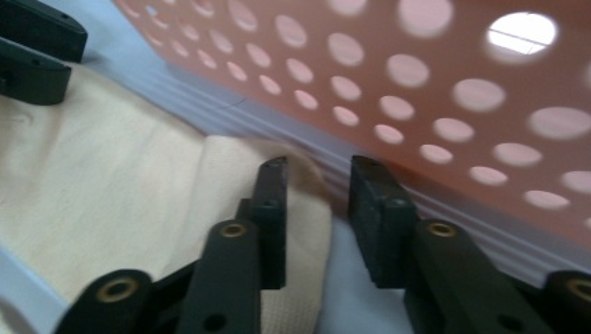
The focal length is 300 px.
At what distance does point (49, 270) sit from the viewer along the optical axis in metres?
0.119

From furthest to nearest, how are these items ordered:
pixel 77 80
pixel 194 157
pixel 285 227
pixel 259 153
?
pixel 77 80
pixel 194 157
pixel 259 153
pixel 285 227

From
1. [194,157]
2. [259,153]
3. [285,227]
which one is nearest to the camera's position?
[285,227]

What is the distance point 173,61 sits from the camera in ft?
0.463

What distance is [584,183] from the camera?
2.68 inches

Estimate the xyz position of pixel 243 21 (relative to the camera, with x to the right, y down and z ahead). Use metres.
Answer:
(-0.014, -0.040, 0.082)

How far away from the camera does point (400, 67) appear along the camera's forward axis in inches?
2.62

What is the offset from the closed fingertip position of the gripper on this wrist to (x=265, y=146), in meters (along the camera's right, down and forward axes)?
(-0.020, -0.016, 0.004)

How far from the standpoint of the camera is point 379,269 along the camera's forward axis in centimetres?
7.7

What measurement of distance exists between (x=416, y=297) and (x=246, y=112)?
0.098m

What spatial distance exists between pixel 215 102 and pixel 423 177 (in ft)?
0.308

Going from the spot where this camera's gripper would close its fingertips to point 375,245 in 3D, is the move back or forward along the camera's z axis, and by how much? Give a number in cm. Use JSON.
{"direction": "back", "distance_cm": 3.6}

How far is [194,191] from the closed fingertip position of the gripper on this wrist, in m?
0.049

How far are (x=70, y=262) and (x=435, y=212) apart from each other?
142 mm

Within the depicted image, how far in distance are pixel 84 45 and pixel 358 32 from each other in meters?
0.153

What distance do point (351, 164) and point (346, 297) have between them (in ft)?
0.148

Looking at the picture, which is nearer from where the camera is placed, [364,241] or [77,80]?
[364,241]

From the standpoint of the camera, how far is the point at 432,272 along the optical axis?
6.0 cm

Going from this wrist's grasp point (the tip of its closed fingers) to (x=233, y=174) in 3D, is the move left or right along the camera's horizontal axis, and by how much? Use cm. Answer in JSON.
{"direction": "left", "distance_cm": 2.9}

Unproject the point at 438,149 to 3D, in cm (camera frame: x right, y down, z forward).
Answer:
(4.2, -0.5, 8.8)

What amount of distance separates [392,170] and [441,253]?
52mm

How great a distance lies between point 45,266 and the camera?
0.120 meters

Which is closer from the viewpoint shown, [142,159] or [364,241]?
[364,241]

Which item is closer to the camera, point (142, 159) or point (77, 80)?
point (142, 159)

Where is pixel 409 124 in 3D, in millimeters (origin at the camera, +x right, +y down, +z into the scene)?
(32, -12, 85)

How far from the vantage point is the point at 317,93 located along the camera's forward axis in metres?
0.097

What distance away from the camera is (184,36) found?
0.364 feet
